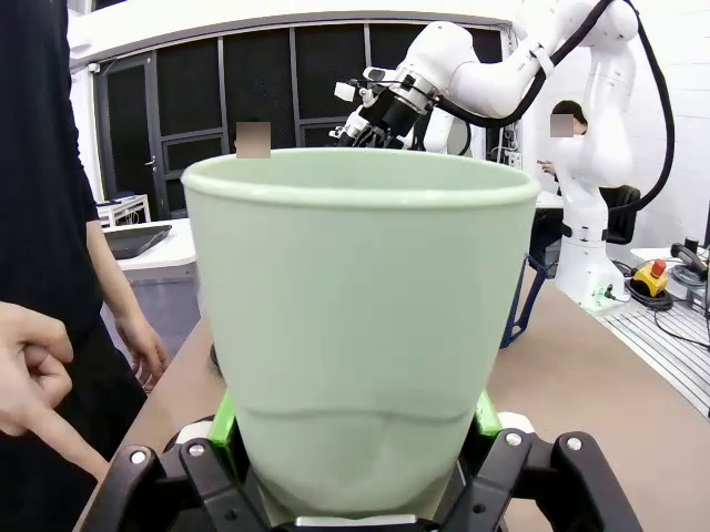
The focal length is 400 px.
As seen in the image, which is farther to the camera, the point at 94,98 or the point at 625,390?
the point at 94,98

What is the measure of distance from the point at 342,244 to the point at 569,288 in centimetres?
91.1

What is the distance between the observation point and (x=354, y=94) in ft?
2.041

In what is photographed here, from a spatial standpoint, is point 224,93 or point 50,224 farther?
point 224,93

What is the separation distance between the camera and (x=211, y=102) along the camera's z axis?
417.2cm

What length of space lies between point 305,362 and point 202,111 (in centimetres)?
485.3

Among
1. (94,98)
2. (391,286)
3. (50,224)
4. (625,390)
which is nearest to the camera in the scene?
(391,286)

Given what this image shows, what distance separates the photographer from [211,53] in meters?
3.967

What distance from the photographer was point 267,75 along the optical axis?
4144 mm

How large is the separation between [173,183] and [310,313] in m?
4.947

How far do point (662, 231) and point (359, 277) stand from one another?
334.2cm

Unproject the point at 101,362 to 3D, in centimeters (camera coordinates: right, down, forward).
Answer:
(-29.5, 10.6, 39.8)

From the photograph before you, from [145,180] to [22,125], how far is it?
474.3 cm

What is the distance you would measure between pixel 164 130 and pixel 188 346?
179.66 inches

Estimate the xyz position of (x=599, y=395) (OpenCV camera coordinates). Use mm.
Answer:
(259, 129, 355)

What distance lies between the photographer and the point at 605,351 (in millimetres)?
430

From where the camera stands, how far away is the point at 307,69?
4162 millimetres

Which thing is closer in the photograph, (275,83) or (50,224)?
(50,224)

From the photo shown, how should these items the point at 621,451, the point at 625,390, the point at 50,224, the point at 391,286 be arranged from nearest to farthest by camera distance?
1. the point at 391,286
2. the point at 621,451
3. the point at 50,224
4. the point at 625,390

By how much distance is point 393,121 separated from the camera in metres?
0.641

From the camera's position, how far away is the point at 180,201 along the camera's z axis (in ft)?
14.644

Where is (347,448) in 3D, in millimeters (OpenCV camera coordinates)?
(-1, 39, 83)

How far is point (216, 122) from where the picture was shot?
4256mm
